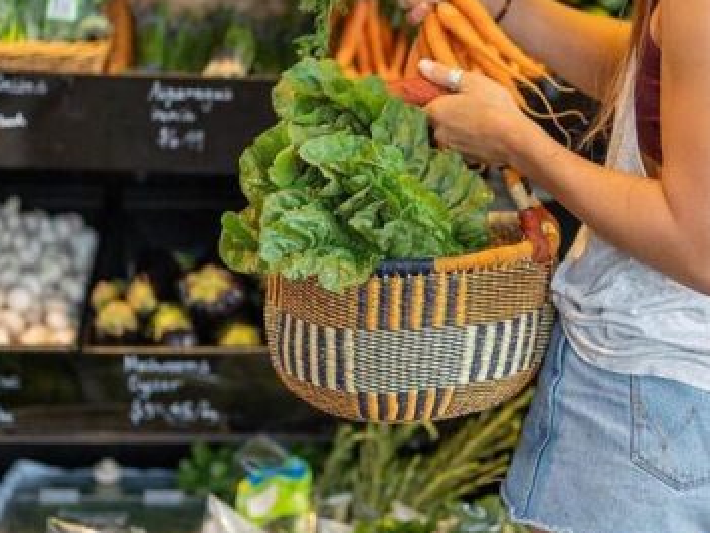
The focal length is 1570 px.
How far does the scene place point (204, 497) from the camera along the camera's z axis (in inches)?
121

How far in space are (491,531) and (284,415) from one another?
16.9 inches

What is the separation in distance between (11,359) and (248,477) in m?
0.51

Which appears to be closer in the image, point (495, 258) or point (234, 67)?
point (495, 258)

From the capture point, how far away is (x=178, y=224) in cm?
335

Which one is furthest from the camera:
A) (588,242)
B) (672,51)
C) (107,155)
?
(107,155)

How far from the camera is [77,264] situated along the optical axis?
317cm

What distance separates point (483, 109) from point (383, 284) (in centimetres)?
24

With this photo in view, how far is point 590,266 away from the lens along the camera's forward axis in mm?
1861

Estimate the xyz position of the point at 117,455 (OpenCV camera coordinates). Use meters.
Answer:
(-0.51, 0.40, 3.39)

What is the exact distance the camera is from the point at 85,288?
3.11m

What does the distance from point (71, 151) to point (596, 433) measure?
4.24ft

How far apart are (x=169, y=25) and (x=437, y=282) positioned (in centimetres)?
136

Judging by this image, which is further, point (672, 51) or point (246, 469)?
point (246, 469)

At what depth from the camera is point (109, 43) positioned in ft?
9.63

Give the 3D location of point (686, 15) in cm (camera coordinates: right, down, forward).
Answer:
(34, -25, 158)

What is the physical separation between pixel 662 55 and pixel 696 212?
0.55ft

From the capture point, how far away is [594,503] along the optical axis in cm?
177

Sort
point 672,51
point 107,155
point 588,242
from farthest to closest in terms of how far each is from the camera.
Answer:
1. point 107,155
2. point 588,242
3. point 672,51

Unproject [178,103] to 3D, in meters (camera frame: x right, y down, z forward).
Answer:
(-0.31, -0.28, 2.73)

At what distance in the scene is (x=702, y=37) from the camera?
1565mm

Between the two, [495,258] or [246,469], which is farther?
[246,469]

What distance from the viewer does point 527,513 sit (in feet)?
6.04
